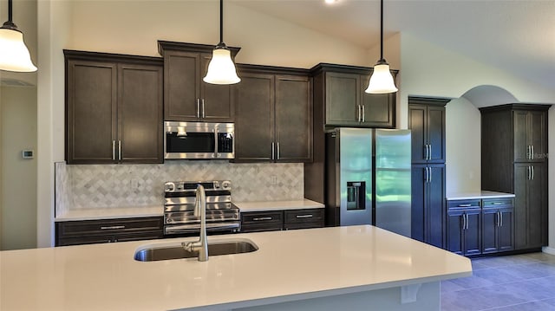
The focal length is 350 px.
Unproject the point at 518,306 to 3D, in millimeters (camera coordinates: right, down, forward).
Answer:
(2365, 1483, 3404)

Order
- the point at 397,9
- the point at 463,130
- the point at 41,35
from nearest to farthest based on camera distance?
the point at 41,35 < the point at 397,9 < the point at 463,130

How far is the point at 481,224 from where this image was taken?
4.85 m

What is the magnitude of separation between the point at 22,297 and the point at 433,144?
4.59 m

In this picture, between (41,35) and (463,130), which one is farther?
(463,130)

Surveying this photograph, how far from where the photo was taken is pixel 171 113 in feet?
12.0

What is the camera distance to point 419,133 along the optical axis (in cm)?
462

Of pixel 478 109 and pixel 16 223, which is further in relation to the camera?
pixel 478 109

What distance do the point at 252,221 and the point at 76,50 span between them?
249cm

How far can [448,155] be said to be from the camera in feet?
17.6

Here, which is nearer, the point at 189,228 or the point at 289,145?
the point at 189,228

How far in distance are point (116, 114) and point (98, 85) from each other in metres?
0.34

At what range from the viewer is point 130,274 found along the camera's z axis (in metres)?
1.61

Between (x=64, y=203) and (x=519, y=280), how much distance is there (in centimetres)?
513

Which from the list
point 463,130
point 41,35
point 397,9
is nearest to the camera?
point 41,35

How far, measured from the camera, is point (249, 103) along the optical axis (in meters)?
3.99

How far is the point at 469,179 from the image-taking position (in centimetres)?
548

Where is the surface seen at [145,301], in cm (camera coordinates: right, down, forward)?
(-51, 56, 133)

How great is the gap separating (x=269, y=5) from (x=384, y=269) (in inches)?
138

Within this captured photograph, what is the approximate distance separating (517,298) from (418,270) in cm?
277

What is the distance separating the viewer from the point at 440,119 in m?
4.71

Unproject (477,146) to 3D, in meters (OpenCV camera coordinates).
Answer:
(3.19, -0.14, 5.53)

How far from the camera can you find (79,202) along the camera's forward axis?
3.75 meters
